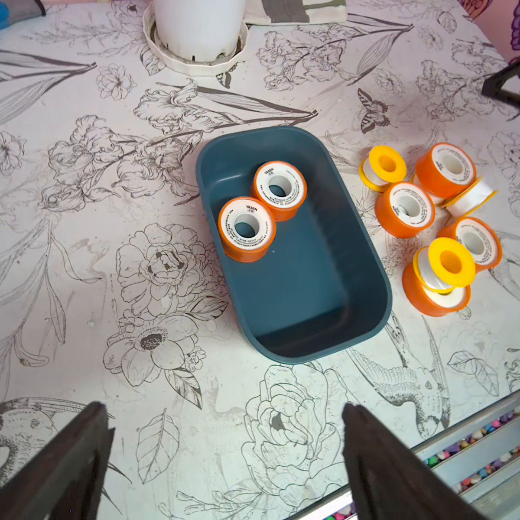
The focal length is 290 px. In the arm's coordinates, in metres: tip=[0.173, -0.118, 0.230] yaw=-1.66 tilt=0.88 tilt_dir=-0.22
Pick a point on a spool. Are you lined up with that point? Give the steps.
Spool: at (246, 219)
Spot straight below the gripper: (194, 397)
Gap right in the picture ≈ 0.054 m
Gap up in the picture ≈ 0.189 m
Picture right, in the arm's axes = (cos(yaw), sin(yaw)) = (cos(-1.66), sin(-1.66)) = (-0.089, -0.996)
Picture up, in the arm's axes = (-sin(yaw), cos(yaw)) = (0.996, -0.089)
Move = gap right × picture right + gap up × picture up = 0.054 × (-0.089, -0.996) + 0.189 × (0.996, -0.089) = (0.183, -0.071) m
New position = tip + move = (0.173, -0.118) + (0.183, -0.071) = (0.356, -0.189) m
Length of the move = √(0.183² + (-0.071)²) = 0.196 m
Lined up (within 0.02 m)? 0.196 ≥ 0.02, so no
